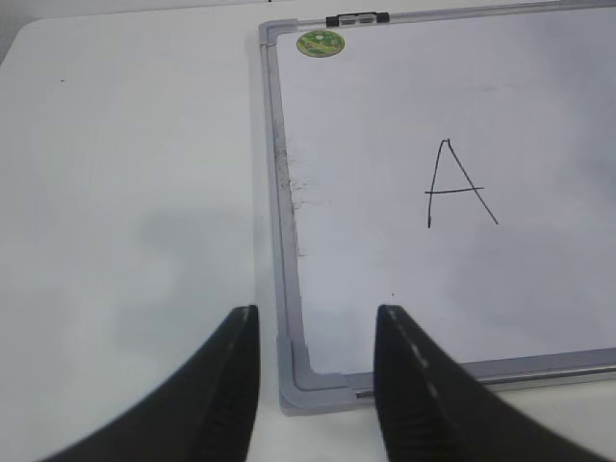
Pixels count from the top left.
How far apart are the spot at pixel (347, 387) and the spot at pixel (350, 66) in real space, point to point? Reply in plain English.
The vector from the spot at pixel (347, 387) to the spot at pixel (350, 66) has a length of 34.3 cm.
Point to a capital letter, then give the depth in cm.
(461, 184), 39.8 cm
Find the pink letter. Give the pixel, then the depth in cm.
This image doesn't seem to have a pink letter in it.
